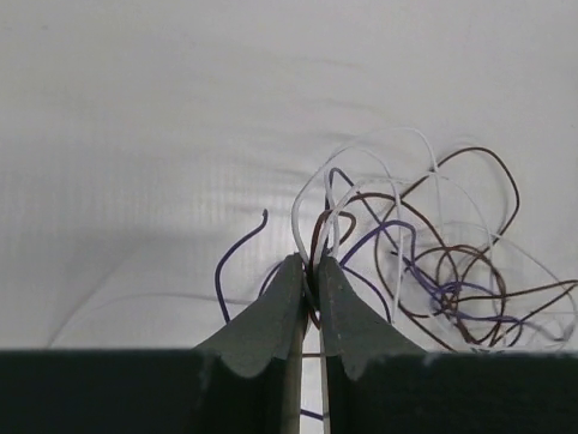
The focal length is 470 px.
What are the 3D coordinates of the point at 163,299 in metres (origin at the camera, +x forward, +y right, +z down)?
(0.237, -0.065, 0.041)

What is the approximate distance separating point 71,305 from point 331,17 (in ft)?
0.669

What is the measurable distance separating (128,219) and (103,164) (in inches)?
1.15

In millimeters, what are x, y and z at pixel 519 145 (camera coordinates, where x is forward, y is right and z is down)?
(294, 148, -46)

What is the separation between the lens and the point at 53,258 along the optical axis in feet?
0.737

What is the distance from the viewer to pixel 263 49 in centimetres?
25.0

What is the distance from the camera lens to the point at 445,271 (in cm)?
28.0

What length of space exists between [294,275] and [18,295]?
16.2 cm

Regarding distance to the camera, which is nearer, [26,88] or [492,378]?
[492,378]

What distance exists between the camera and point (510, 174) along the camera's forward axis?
0.958 feet

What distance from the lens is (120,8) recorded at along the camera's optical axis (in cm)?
23.2

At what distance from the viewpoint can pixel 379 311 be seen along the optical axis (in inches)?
10.56

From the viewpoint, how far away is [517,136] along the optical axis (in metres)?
0.294

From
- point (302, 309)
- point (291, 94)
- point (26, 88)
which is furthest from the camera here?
point (291, 94)

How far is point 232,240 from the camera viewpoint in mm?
246

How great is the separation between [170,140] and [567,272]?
0.879 feet

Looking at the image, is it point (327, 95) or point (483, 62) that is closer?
point (327, 95)

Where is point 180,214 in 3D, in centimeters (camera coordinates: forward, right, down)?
(23.9, -5.7, -0.1)

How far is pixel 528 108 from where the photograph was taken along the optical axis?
296 millimetres

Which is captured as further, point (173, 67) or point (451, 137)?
point (451, 137)

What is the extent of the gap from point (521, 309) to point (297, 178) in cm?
17.2

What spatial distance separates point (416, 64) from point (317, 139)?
80 mm

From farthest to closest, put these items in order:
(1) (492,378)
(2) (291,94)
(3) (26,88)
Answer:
1. (2) (291,94)
2. (3) (26,88)
3. (1) (492,378)
